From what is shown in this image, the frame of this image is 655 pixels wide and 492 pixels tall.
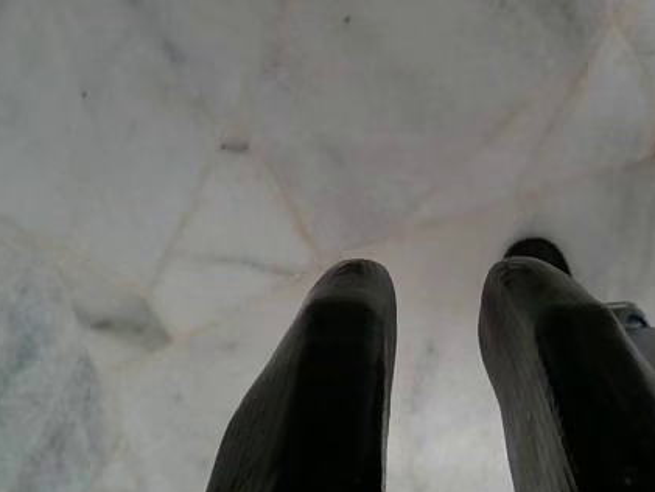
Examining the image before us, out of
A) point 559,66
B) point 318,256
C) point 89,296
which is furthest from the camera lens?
point 89,296

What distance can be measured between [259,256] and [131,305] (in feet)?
0.566

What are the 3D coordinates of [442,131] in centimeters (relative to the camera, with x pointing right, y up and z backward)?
(12.2, 12.1, -65.6)

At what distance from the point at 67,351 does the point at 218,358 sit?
7.75 inches

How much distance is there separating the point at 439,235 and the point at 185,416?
1.206 feet

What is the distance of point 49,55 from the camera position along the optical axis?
79.7cm

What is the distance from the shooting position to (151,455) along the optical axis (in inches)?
30.81

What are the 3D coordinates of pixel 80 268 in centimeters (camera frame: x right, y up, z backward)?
(-29.4, -2.7, -79.1)

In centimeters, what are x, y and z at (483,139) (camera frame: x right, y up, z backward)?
(16.2, 11.1, -64.5)

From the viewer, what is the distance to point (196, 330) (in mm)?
753

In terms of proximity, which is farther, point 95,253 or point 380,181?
point 95,253

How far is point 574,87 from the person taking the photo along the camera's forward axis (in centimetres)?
61.7

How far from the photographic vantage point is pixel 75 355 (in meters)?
0.801

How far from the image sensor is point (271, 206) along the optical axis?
28.16 inches

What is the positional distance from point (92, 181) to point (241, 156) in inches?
7.58

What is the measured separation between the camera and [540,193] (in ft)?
2.072

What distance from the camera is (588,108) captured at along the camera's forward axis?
615 mm

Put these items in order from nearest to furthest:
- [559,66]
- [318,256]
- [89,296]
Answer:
[559,66] < [318,256] < [89,296]

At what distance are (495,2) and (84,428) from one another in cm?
68.7

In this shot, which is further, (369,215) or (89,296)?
(89,296)

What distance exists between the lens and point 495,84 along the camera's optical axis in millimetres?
638

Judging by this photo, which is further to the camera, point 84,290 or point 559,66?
point 84,290

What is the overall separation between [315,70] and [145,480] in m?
0.523
